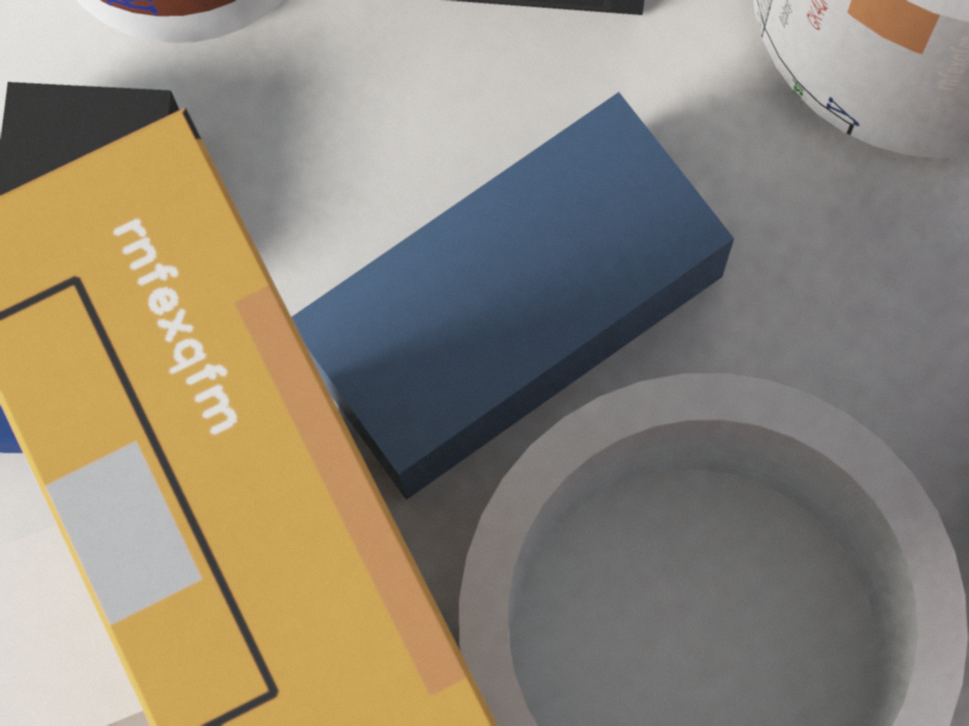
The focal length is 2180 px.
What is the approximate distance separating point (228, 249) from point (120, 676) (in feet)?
0.510

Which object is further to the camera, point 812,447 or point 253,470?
point 812,447

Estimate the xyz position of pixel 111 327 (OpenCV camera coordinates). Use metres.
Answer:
(-0.048, -0.005, 0.278)

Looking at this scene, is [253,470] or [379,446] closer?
[253,470]

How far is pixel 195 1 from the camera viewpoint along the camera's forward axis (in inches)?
18.31

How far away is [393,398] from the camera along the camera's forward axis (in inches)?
17.18

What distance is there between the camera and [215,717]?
0.266m

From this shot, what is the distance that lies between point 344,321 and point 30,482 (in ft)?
0.259

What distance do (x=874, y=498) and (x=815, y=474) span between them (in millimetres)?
21

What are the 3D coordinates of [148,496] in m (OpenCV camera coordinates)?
(-0.042, 0.017, 0.273)

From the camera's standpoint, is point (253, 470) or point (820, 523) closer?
point (253, 470)

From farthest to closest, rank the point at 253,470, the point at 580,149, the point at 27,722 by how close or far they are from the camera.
1. the point at 580,149
2. the point at 27,722
3. the point at 253,470

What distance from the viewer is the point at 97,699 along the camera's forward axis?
16.18 inches

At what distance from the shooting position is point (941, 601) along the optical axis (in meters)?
0.404

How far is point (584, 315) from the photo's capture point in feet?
1.443

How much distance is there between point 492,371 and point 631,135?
0.189 feet

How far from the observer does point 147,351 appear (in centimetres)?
27.7

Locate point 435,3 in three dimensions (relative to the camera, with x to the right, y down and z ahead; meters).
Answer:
(-0.011, -0.080, 0.487)

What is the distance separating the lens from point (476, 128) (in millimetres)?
479

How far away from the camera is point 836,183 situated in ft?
1.558

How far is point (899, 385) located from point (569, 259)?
7.8 cm

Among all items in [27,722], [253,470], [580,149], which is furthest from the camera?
[580,149]
